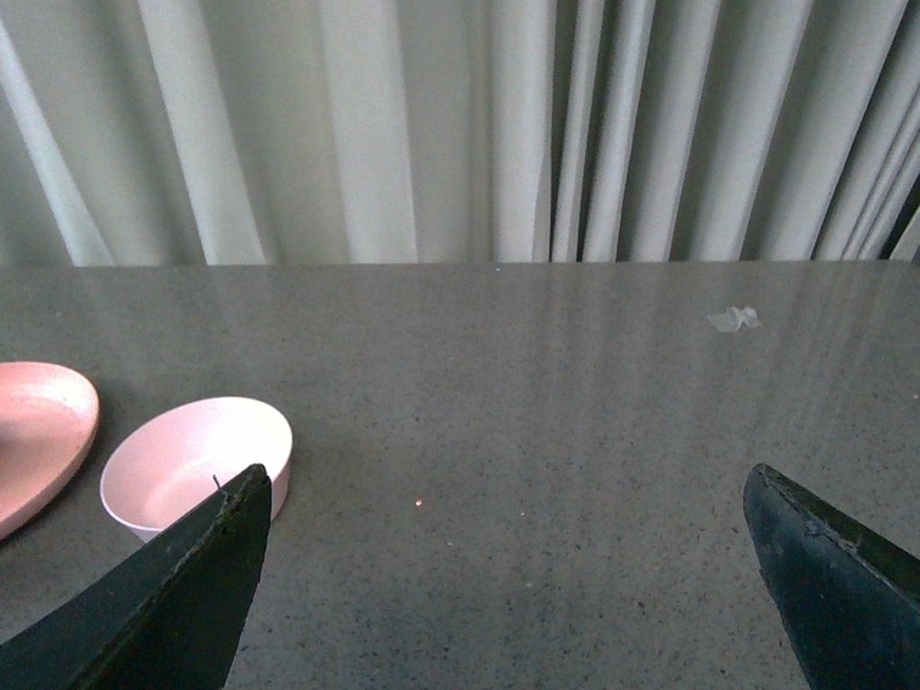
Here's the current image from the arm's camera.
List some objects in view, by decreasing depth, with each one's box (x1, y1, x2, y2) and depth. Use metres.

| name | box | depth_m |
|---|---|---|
| pink plate | [0, 362, 99, 539] | 0.463 |
| pink plate | [101, 397, 292, 542] | 0.404 |

